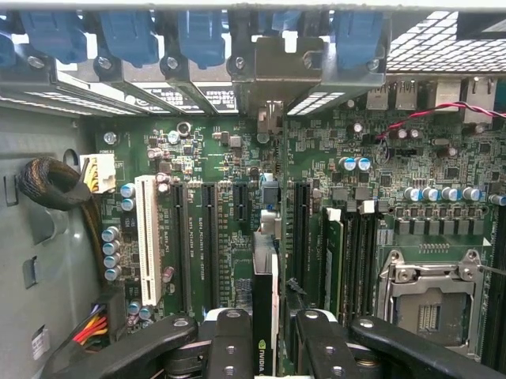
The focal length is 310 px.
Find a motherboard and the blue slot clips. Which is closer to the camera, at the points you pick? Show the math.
Motherboard: pixel (237, 166), depth: about 20.7 cm
Blue slot clips: pixel (202, 35), depth: about 8.0 cm
Comparison: 8.0 < 20.7
Closer: blue slot clips
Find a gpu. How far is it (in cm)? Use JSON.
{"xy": [264, 316], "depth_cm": 13.5}
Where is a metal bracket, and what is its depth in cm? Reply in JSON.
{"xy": [272, 75], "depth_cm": 9.5}
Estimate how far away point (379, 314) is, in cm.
22.1
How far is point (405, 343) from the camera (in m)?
0.088
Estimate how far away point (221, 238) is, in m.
0.214
